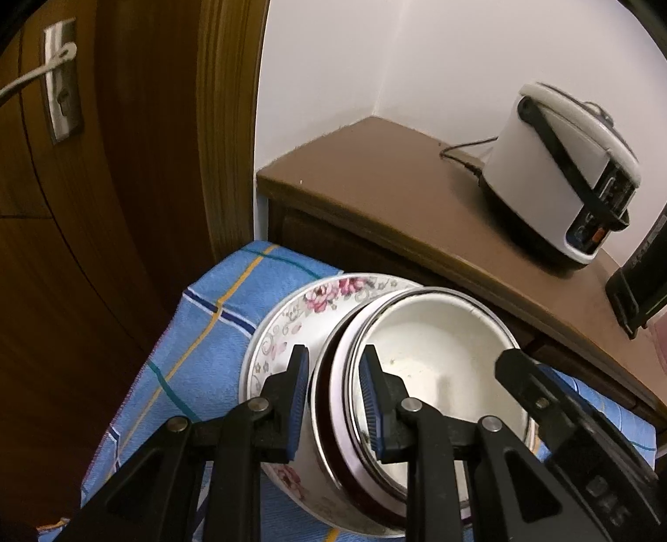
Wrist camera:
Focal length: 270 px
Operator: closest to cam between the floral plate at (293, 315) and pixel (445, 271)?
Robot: the floral plate at (293, 315)
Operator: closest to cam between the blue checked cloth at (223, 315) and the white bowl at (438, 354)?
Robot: the white bowl
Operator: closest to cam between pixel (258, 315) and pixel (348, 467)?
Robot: pixel (348, 467)
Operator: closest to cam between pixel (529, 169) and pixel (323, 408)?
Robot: pixel (323, 408)
